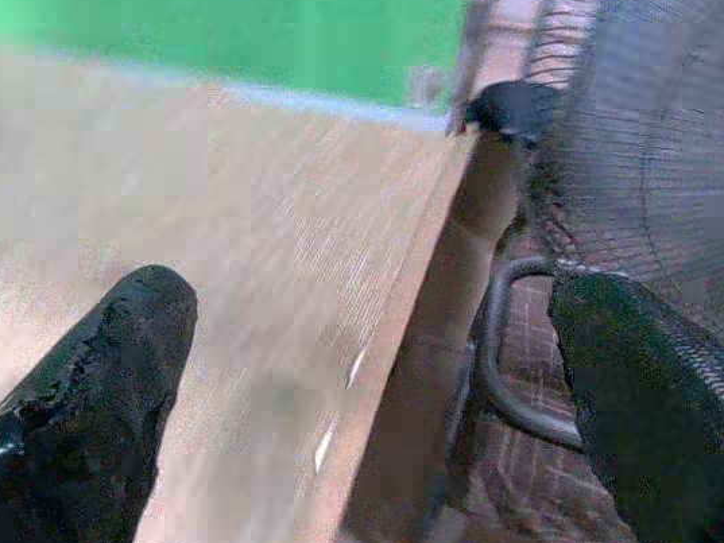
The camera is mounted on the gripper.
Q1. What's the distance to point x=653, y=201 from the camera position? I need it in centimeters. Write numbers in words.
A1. thirty-seven centimetres

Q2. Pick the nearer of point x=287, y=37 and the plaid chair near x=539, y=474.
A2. point x=287, y=37

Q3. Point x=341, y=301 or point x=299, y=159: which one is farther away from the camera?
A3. point x=299, y=159

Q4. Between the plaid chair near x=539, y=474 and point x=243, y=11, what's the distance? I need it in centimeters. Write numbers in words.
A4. forty-three centimetres

